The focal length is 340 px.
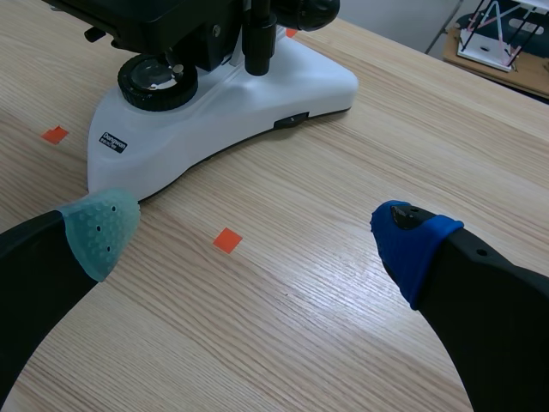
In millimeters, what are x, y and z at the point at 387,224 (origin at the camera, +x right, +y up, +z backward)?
(35, -7, -109)

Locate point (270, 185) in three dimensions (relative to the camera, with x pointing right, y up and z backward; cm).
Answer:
(-0.9, 1.8, -34.0)

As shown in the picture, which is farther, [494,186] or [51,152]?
[494,186]

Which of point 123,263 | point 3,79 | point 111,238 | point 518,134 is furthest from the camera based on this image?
point 518,134

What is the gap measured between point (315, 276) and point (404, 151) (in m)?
0.189

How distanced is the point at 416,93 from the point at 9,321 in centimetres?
46.8

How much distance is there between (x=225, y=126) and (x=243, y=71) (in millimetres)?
59

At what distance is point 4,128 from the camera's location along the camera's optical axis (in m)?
0.339

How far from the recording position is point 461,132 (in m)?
0.411

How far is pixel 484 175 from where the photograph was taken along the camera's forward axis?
0.379 meters

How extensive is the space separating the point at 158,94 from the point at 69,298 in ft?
0.703

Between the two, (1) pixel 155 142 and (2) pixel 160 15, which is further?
(1) pixel 155 142

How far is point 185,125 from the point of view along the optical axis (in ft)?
0.926

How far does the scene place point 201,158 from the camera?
324 mm

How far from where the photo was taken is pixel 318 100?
14.17 inches

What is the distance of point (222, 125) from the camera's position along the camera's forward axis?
30.9 cm

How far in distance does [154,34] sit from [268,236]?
0.187 m

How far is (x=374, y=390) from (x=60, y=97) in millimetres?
426

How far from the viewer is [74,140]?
341 mm

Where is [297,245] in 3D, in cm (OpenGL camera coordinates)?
(1.6, -3.8, -31.0)

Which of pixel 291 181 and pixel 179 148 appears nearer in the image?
pixel 179 148

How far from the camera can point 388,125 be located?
402mm

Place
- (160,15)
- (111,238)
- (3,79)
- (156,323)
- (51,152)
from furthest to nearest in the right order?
(3,79) → (51,152) → (156,323) → (160,15) → (111,238)
